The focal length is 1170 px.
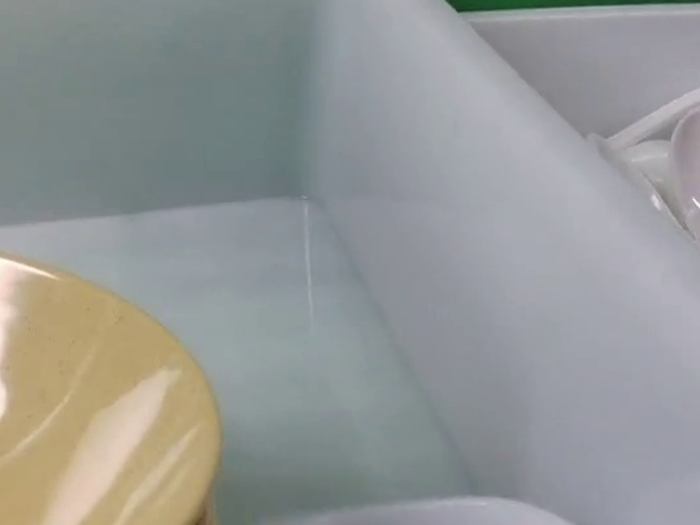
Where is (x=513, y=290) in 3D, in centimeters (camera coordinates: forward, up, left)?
(43.4, -1.0, -6.0)

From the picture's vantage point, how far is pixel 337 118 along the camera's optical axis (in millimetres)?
631

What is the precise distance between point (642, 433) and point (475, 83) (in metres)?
0.168

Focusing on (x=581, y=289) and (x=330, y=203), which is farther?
(x=330, y=203)

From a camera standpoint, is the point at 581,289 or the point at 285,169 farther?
the point at 285,169

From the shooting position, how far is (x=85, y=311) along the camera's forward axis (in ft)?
1.164

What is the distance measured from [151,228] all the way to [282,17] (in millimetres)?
135

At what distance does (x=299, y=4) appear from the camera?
24.67 inches

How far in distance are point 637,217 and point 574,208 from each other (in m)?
0.024

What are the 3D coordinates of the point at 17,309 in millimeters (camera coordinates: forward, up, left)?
(363, -15, 104)

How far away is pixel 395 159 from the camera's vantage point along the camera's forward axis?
1.805 ft

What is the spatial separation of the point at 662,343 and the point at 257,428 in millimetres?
216

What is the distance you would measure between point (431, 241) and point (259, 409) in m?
0.107

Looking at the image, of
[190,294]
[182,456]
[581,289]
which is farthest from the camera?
[190,294]

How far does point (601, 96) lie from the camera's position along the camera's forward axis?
70.6cm

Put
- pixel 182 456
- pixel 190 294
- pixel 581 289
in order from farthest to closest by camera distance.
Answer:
pixel 190 294, pixel 581 289, pixel 182 456

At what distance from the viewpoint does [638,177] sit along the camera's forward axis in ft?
2.081

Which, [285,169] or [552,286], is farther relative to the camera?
[285,169]

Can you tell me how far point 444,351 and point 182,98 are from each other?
0.226 m

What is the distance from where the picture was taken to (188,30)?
619 mm

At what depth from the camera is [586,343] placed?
38.4 centimetres

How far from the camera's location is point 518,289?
429 millimetres

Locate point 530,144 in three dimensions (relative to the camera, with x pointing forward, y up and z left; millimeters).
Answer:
(421, 41, -64)
